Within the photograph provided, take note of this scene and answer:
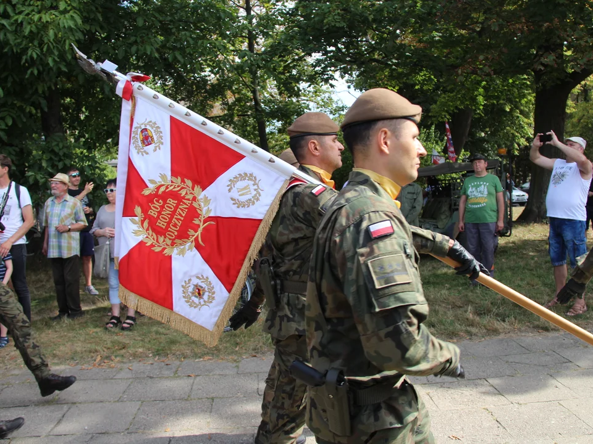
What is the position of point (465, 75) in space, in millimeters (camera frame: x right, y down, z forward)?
(3470, -3013, 11513)

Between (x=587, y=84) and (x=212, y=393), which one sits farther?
(x=587, y=84)

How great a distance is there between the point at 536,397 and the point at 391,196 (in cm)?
298

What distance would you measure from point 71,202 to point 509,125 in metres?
22.4

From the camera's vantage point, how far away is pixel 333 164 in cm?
345

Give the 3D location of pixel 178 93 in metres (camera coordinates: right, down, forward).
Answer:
(-2.38, -2.61, 11.44)

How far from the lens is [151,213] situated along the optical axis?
3.42 m

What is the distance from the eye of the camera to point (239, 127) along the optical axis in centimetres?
1486

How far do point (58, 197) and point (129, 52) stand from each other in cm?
279

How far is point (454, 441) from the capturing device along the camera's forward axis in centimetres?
366

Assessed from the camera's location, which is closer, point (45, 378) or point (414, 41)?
point (45, 378)

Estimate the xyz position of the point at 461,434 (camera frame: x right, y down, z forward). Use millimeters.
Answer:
(1101, 1423, 3749)

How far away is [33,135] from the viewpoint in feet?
30.7

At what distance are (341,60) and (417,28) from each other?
1.75m

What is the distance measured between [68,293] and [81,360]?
203 cm

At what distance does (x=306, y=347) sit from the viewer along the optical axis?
310 cm

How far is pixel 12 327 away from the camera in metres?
4.39

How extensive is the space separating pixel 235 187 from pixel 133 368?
9.26ft

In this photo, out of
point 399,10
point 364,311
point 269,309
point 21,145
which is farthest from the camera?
point 399,10

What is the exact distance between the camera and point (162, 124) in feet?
11.4

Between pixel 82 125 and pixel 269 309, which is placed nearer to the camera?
pixel 269 309

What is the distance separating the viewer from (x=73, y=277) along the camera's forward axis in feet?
24.3

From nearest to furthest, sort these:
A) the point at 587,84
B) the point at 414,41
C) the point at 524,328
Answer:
the point at 524,328 → the point at 414,41 → the point at 587,84
